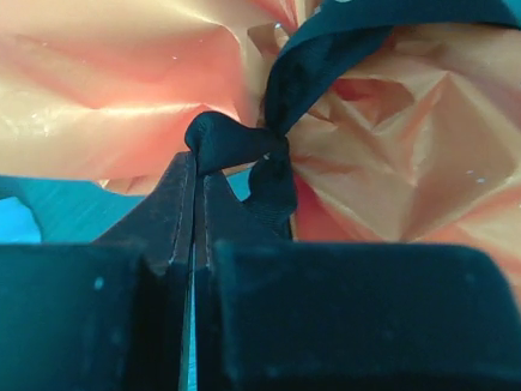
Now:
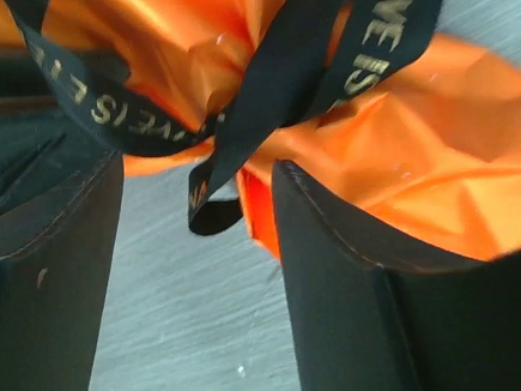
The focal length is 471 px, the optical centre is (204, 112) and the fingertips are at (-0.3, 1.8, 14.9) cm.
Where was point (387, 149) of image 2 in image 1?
[456, 149]
